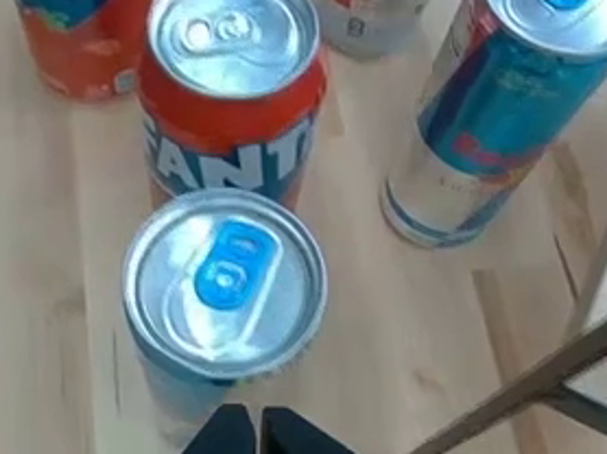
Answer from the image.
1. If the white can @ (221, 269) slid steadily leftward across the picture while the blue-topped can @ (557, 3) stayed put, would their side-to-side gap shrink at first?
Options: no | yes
no
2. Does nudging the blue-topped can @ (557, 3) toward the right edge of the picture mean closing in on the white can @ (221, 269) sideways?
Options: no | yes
no
